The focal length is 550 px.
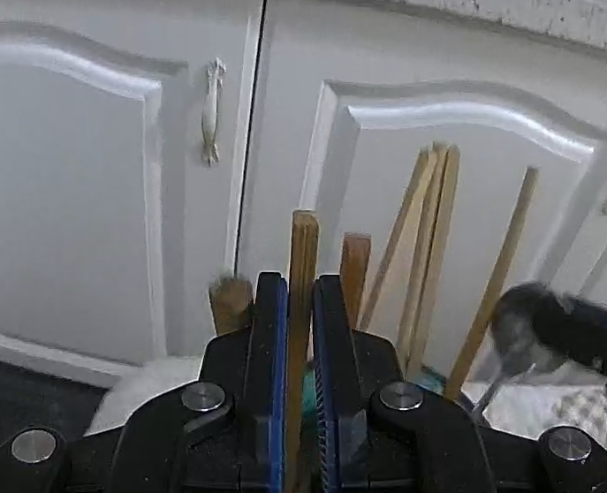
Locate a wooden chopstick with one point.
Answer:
(299, 245)

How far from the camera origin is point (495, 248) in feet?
1.97

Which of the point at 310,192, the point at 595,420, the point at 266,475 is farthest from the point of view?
the point at 310,192

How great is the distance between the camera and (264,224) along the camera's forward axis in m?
0.59

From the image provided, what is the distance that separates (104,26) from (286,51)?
0.17 meters

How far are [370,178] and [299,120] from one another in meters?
0.10

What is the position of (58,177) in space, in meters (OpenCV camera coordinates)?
(-0.268, -0.070, 0.551)

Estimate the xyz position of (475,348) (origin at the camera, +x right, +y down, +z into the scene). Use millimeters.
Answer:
(71, 44, 216)

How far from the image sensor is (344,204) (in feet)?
1.85

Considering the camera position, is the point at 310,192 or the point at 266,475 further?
the point at 310,192

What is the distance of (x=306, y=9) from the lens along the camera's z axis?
42.3 cm

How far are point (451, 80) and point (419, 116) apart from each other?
0.152 feet

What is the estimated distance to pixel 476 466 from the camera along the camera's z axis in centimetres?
6.9

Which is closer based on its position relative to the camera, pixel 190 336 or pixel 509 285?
pixel 509 285

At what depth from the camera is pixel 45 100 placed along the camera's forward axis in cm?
48.5

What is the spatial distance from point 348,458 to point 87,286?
0.66 meters

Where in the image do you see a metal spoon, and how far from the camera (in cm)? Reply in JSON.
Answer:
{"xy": [519, 354], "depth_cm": 21.5}

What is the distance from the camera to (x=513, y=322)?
21.4 centimetres

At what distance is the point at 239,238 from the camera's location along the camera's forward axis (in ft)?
1.97
